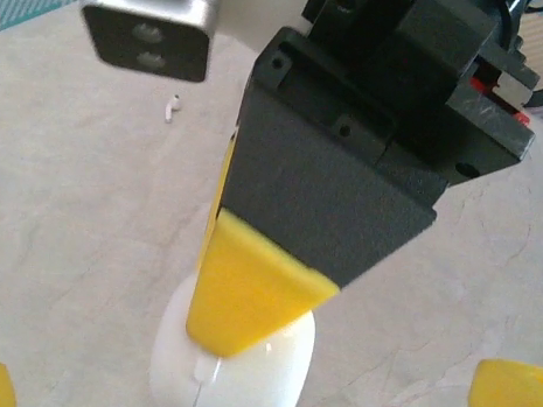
Is pixel 6,212 out past 10 inches from the camera? yes
Work out how far pixel 479,327 is from the camera's viewpoint. Reply in plain English. 15.7 inches, roughly.
the depth at pixel 364,69? Reply in plain English. Roughly 4.9 inches.
From where the camera stands, is pixel 232,62 or pixel 370,376 closer? Reply in plain English. Pixel 370,376 is in front.
Say which is more distant from the camera: pixel 327,189 or pixel 164,184. Reply in plain English. Pixel 164,184, by depth.
